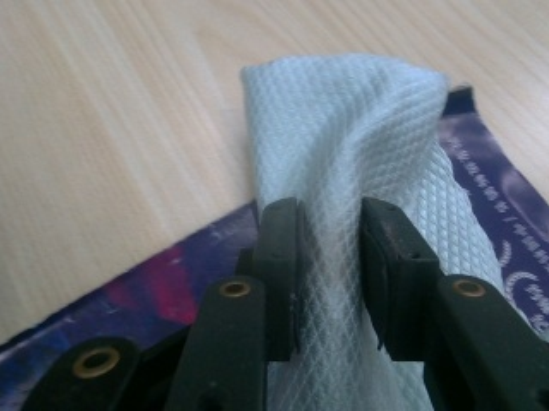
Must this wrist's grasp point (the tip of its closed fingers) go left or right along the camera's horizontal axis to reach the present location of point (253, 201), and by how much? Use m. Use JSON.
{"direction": "left", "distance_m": 0.022}

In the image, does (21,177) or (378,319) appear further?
(21,177)

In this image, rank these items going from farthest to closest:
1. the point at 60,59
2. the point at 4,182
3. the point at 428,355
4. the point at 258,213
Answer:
the point at 60,59, the point at 4,182, the point at 258,213, the point at 428,355

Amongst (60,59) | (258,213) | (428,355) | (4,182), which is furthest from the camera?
(60,59)

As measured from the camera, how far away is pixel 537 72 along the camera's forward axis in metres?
0.162

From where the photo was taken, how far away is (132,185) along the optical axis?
129mm

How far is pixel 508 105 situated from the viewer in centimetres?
15.4

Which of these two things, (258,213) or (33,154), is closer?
(258,213)

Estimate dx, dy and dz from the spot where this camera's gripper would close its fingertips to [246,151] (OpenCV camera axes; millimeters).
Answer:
(-25, -28, 25)

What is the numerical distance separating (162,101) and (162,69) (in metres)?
0.016

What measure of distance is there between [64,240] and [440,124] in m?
0.142

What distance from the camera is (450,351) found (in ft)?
0.203

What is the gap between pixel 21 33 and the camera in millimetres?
151

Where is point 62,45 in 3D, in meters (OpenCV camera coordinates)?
(-0.083, -0.063, 0.150)

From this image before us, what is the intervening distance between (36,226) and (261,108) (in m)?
0.081

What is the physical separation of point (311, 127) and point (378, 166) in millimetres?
22

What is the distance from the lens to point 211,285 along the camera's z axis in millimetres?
70

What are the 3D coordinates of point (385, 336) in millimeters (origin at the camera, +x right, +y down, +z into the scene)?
(23, 28, 77)

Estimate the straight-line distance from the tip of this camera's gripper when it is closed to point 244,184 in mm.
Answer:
36

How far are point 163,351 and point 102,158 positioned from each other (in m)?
0.088

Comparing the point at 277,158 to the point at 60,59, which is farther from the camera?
the point at 60,59

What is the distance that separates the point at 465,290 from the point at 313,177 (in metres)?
0.046

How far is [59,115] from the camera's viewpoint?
0.453ft

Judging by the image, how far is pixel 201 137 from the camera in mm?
138

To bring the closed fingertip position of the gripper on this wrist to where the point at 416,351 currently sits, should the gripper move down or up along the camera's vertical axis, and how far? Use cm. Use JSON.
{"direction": "down", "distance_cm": 2.2}

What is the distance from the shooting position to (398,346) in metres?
0.075

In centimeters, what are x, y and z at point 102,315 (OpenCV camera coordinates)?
(-4.8, 3.1, 10.7)
